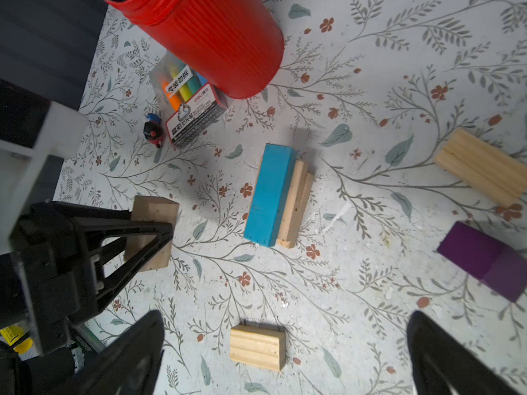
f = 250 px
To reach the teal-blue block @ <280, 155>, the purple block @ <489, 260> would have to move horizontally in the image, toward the left.
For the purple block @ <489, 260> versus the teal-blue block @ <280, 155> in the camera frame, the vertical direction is down.
